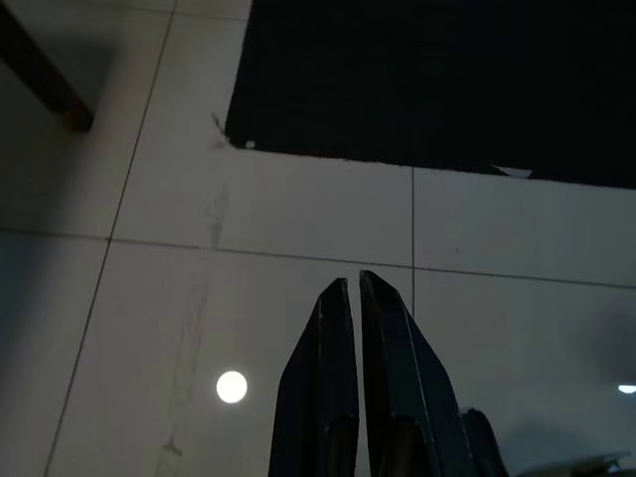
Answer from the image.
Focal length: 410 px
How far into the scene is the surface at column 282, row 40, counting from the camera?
About 0.916 m.
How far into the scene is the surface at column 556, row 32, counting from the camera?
About 0.976 m.
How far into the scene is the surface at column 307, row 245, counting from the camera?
About 0.763 m.
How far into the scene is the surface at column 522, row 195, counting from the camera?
About 0.850 m.
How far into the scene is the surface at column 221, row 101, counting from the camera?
About 0.854 m.
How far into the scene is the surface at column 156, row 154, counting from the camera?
About 0.806 m.
